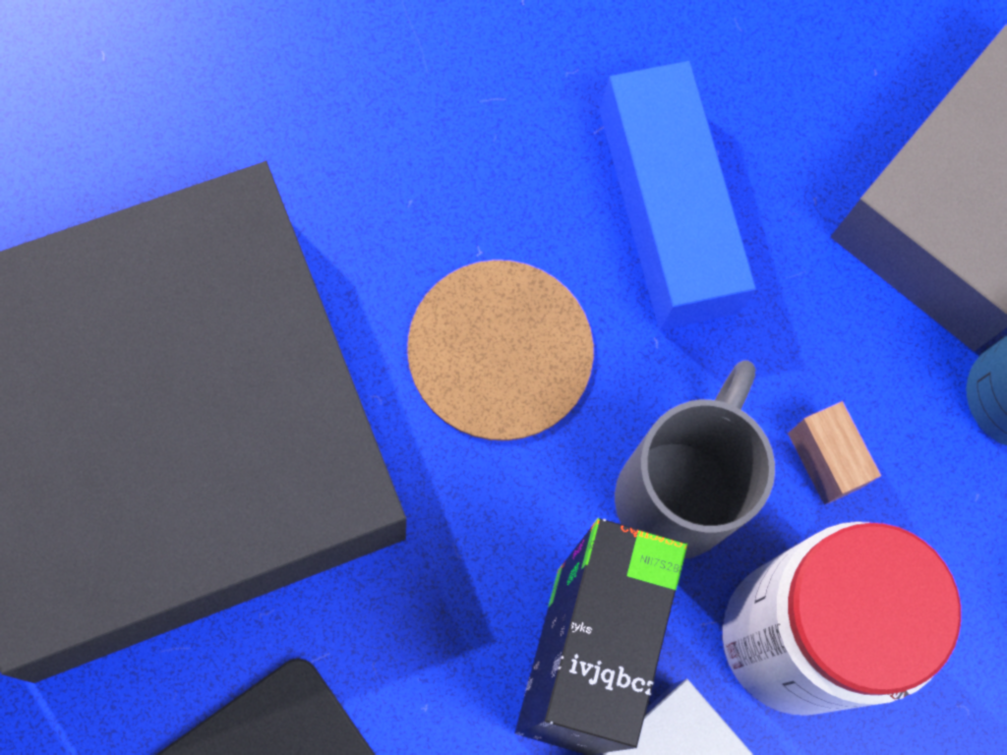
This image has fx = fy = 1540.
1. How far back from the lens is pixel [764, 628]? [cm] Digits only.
72.0
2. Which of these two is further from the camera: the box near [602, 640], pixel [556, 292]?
pixel [556, 292]
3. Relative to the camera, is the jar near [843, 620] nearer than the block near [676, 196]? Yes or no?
yes
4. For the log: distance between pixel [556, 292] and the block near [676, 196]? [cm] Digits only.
8.5
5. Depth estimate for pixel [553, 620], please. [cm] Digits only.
74.8
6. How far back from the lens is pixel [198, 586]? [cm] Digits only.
73.6
